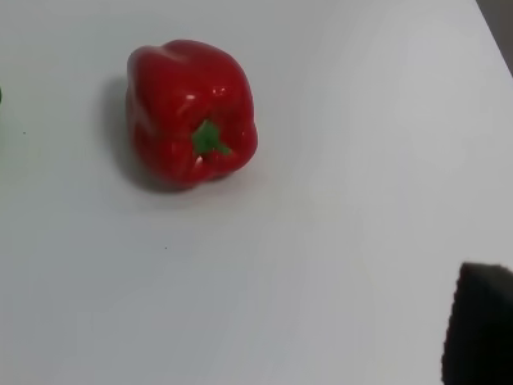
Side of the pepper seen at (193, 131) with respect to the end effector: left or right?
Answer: right
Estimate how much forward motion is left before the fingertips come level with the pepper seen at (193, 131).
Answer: ~290 millimeters
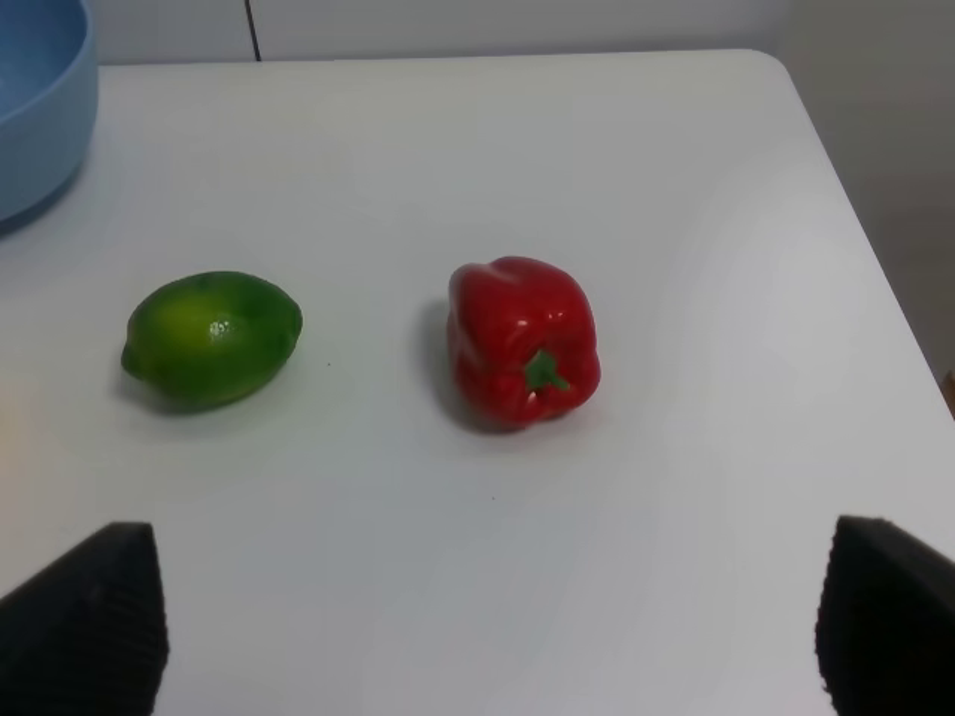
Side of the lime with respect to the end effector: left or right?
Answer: left
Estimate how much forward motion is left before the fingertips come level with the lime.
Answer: ~292 millimeters
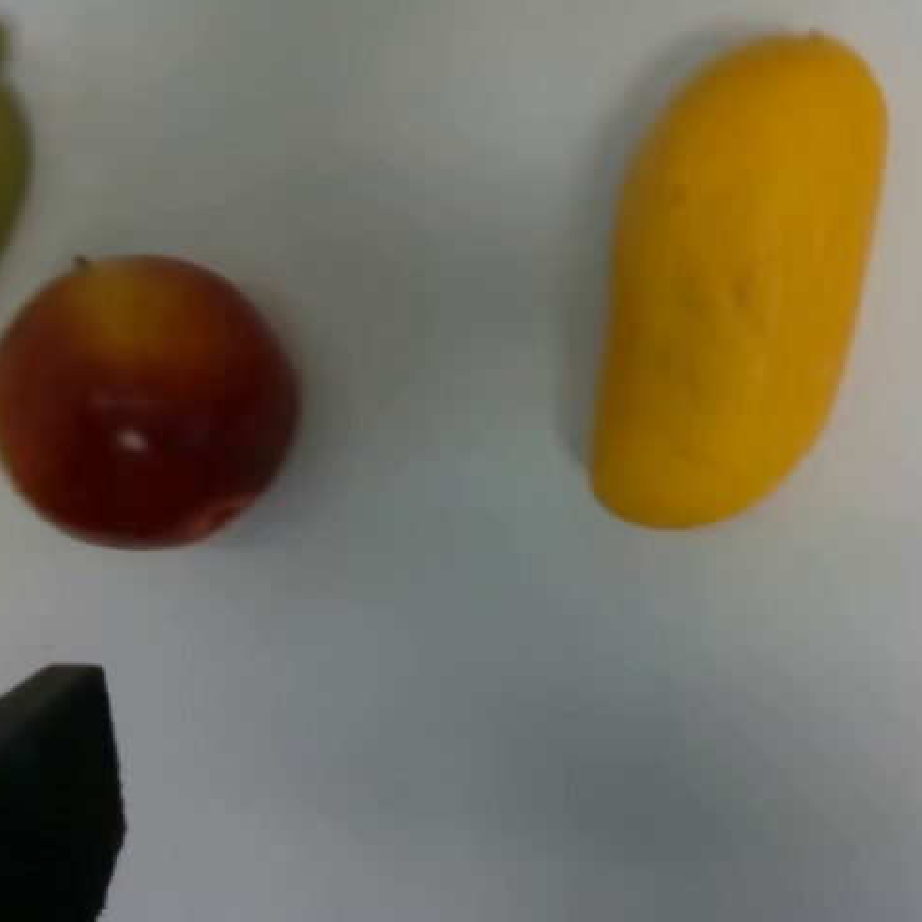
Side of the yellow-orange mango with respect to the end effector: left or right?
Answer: right
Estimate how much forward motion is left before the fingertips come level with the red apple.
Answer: ~152 millimeters
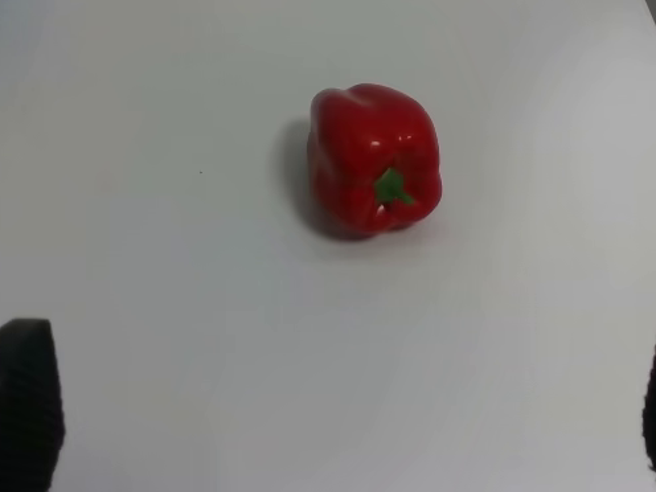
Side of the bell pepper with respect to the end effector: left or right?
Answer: right
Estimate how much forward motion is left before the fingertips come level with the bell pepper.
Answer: ~286 millimeters
